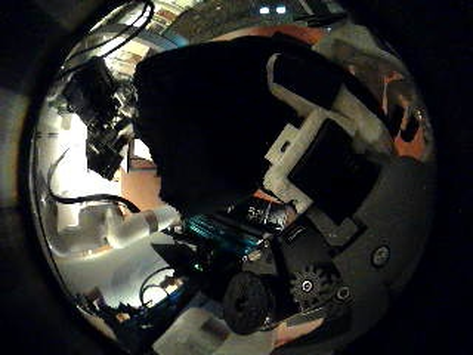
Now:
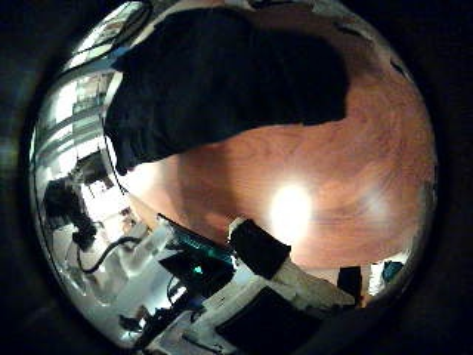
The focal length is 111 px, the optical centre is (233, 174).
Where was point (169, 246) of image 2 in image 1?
[168, 231]
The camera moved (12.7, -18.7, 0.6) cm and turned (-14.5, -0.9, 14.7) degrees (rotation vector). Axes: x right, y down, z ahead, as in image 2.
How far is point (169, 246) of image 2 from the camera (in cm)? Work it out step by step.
In image 1: (168, 231)
Lens distortion: too large to triangulate
Estimated depth ≈ 50.3 cm
